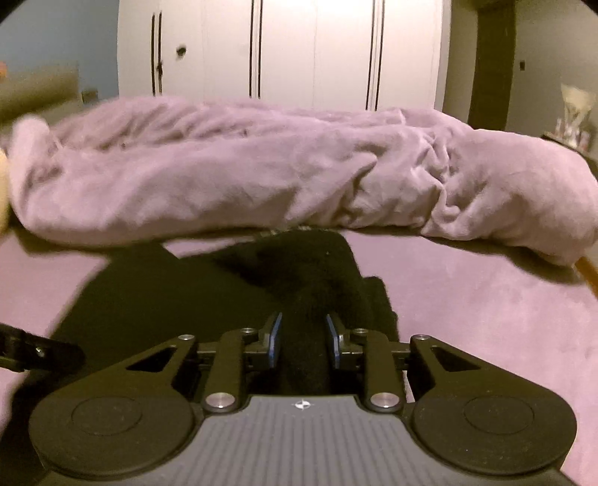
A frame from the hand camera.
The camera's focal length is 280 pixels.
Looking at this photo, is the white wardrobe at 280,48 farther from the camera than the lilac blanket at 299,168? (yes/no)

Yes.

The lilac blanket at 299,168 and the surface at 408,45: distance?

172.0 cm.

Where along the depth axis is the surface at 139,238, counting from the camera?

35.5 cm.

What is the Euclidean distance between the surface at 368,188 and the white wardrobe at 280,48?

168.5 cm.

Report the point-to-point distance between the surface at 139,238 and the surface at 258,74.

170.5 cm.

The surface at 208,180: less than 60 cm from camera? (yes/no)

Yes.

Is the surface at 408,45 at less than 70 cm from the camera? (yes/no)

No.

